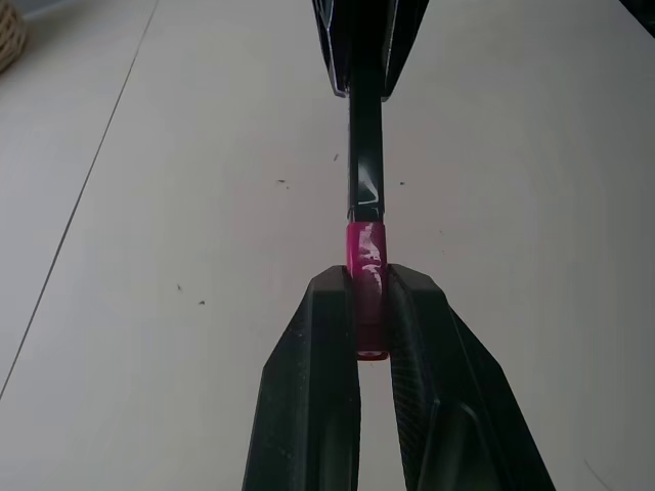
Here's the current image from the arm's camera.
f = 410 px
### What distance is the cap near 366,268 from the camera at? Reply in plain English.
97 mm.

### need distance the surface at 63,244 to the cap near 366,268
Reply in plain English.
Approximately 247 mm.

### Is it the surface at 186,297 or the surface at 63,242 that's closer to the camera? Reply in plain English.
The surface at 186,297 is closer to the camera.

